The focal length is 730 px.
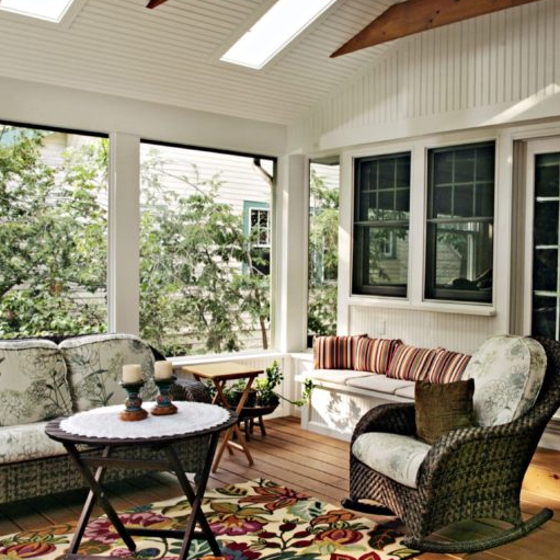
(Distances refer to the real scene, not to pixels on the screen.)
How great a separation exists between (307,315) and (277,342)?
0.38m

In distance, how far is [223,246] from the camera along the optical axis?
642 centimetres

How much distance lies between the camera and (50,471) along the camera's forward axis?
397 centimetres

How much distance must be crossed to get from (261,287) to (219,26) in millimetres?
2448

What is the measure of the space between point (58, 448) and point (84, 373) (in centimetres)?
72

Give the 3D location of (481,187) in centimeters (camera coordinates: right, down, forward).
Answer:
(150, -69, 542)

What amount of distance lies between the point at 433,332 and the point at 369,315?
2.20 feet

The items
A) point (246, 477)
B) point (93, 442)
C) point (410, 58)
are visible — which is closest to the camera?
point (93, 442)

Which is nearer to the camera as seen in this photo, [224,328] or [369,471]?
[369,471]

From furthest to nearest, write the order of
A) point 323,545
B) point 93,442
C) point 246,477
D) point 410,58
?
point 410,58, point 246,477, point 323,545, point 93,442

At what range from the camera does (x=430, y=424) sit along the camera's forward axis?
3.80m

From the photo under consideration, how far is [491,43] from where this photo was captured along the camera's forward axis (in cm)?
521

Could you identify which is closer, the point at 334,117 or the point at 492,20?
the point at 492,20

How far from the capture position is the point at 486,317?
17.5 ft

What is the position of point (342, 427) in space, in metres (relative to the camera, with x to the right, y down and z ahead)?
(0.49, 1.17, 5.71)

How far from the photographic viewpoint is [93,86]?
209 inches

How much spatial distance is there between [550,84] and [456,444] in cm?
274

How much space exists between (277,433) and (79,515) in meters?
2.25

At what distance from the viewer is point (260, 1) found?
194 inches

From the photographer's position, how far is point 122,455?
13.3 ft

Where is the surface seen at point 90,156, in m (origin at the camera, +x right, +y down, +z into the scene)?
(-1.42, -0.93, 5.49)

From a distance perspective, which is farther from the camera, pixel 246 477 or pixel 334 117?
pixel 334 117

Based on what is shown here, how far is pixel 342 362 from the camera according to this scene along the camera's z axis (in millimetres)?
5936
